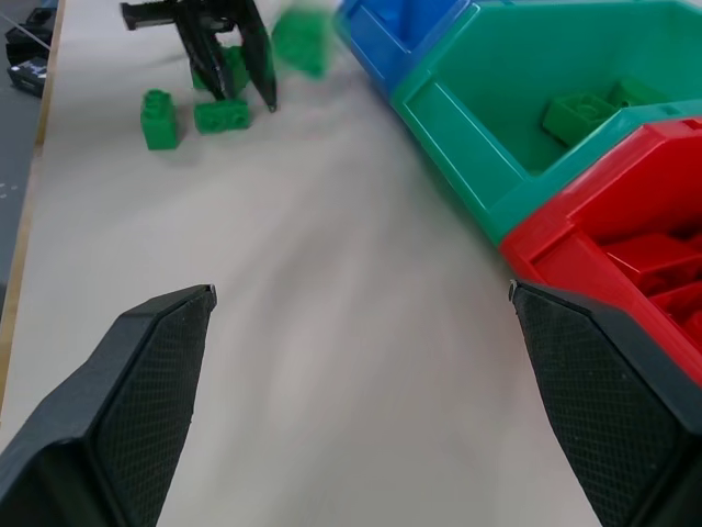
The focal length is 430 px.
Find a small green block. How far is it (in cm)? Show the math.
Position in the image: (159, 121)
Edge pixels: (154, 91), (162, 149)
Size in pixels = sqrt((162 - 154)^2 + (149 - 91)^2) = 59 px
Actual size ≈ 3.2 cm
Depth = focal length * actual size / size in pixels = 430 * 3.2 / 59 = 23.3 cm
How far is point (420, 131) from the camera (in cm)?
22.7
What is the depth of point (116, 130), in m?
0.260
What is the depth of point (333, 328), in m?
0.179
